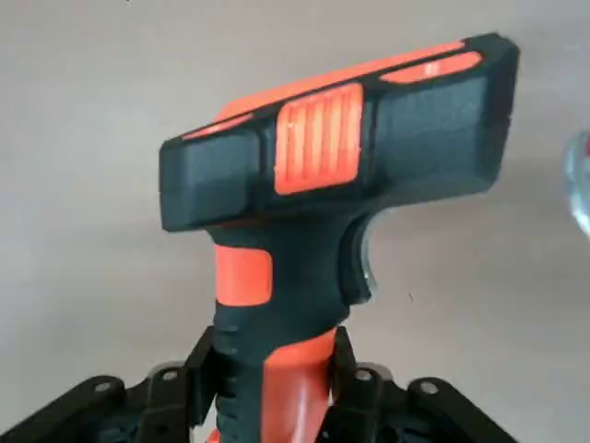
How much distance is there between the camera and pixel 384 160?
8.7cm

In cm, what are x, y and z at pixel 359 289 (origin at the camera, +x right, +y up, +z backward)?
(2.1, -2.1, -12.0)

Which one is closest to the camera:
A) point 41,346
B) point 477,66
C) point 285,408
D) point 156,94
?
point 477,66

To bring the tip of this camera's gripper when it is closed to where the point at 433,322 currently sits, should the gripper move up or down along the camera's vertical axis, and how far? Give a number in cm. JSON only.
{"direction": "down", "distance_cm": 5.4}

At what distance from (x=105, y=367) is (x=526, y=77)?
0.59m

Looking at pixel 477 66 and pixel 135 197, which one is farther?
pixel 135 197

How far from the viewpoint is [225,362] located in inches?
4.98

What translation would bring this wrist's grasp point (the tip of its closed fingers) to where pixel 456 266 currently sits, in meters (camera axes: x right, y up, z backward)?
(0.177, 0.009, -0.220)

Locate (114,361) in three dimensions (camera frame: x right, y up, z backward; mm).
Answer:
(-240, -178, -469)

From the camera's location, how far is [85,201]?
438 mm

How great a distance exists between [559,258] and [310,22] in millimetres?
347

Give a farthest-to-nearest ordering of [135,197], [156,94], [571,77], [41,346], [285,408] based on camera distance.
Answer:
[41,346] > [135,197] > [156,94] > [571,77] > [285,408]

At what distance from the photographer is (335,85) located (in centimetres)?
9.1

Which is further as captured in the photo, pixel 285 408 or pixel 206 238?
pixel 206 238

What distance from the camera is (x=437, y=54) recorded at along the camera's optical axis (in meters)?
0.09

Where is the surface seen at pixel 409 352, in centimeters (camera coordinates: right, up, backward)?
(12.7, -14.1, -40.1)

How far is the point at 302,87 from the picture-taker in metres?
0.10

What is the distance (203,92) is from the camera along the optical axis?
1.280 ft

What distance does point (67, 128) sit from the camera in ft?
1.39

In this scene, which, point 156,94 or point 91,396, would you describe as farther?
point 156,94

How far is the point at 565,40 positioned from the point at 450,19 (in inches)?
4.08

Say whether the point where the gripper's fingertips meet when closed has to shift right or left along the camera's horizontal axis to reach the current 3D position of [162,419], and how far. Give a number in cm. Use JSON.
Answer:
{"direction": "left", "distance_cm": 2.2}

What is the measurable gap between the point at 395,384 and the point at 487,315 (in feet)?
1.07

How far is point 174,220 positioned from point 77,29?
427 mm

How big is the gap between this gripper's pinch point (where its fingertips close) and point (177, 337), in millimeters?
336

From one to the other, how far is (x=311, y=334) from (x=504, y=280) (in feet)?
1.08

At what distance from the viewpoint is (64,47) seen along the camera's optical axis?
1.338ft
